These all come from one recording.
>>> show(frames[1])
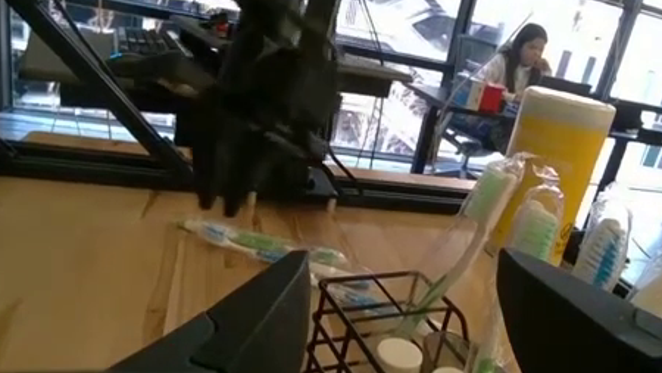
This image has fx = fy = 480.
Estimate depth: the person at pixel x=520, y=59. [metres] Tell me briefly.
It's roughly 2.64 m from the lens.
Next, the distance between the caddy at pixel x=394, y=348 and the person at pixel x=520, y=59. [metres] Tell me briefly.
It comes to 2.75 m.
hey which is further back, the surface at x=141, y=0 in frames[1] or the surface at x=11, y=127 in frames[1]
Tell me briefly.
The surface at x=141, y=0 in frames[1], I'd say.
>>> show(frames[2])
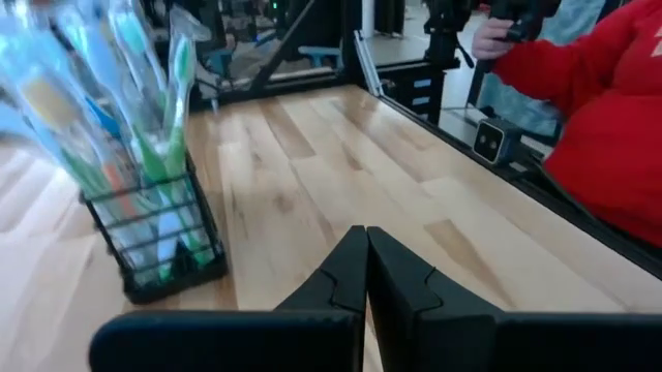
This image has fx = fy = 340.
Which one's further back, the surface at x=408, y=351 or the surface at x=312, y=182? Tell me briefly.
That's the surface at x=312, y=182.
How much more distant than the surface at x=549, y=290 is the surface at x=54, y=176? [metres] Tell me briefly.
Around 0.18 m deeper.
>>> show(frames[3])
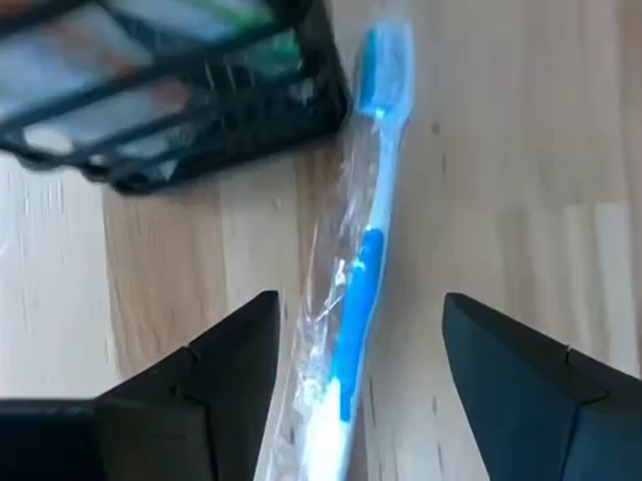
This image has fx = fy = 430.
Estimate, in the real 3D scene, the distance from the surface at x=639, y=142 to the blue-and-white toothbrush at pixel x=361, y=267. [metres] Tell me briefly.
Looks like 0.10 m.
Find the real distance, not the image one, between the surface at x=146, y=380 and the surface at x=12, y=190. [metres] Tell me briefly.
The distance is about 0.13 m.
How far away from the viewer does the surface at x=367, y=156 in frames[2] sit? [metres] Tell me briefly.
Roughly 0.43 m.
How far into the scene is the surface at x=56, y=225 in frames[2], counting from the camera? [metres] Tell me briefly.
Its depth is about 0.35 m.
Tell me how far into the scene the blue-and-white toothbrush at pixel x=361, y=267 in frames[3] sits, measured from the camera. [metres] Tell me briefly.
Looks like 0.14 m.
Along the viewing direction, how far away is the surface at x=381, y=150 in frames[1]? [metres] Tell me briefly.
I'd estimate 3.49 m.
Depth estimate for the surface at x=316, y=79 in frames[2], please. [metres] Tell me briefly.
That's 0.69 m.
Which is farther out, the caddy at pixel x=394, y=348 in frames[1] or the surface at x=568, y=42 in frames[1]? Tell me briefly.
The surface at x=568, y=42 in frames[1] is deeper.
